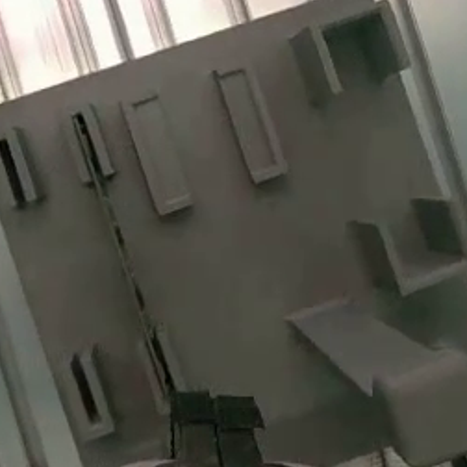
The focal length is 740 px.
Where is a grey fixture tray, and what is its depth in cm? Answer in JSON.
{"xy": [252, 158], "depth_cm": 34.8}
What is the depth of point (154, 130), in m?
0.347
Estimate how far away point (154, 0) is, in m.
0.368
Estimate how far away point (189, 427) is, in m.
0.148
